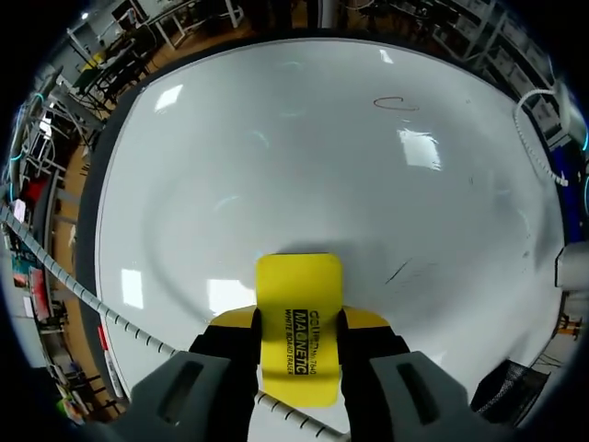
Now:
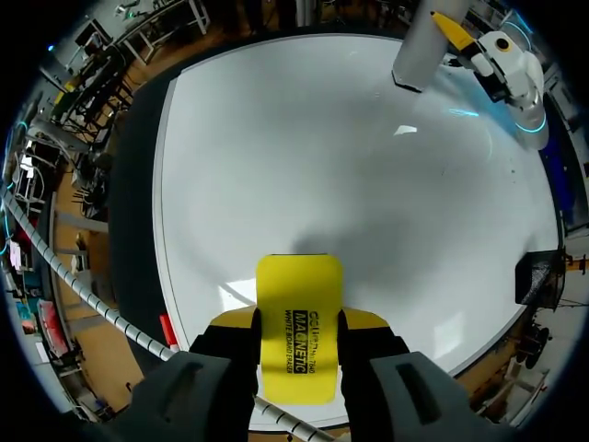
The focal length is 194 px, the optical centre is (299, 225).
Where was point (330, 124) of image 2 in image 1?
[232, 181]
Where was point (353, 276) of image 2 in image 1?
hidden
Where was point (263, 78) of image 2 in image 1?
[196, 105]
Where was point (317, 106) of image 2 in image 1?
[229, 150]
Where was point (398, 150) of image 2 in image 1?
[322, 231]
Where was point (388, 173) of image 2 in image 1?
hidden
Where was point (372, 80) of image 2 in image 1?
[330, 104]
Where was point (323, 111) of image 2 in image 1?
[232, 159]
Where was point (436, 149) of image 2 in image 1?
[401, 230]
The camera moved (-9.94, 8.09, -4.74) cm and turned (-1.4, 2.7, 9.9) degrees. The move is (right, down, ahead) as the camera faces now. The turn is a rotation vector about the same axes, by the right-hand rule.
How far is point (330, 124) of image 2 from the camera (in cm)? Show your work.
Match in image 1: (232, 181)
Lens distortion: too large to triangulate
Depth ≈ 18.9 cm
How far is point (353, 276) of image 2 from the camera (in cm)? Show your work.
Match in image 1: hidden, so can't triangulate
Depth ≈ 16.6 cm
